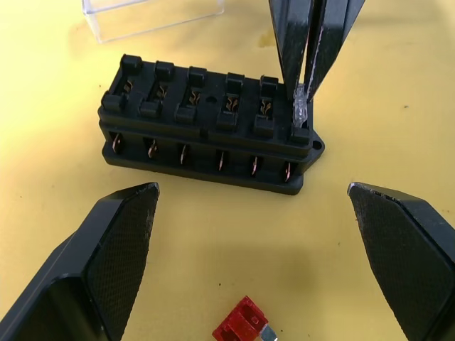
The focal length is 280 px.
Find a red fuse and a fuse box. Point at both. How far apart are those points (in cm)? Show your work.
Red fuse: at (244, 328), depth ~ 11.1 cm
Fuse box: at (206, 128), depth ~ 11.9 cm
Offset across the image ~ 8.3 cm
Depth offset = 11.9 - 11.1 = 0.8 cm
Distance = sqrt(offset across the image**2 + depth offset**2) = sqrt(8.3**2 + 0.8**2) = 8.3 cm
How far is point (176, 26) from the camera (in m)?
0.185
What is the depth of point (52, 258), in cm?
6.0
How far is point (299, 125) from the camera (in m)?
0.119
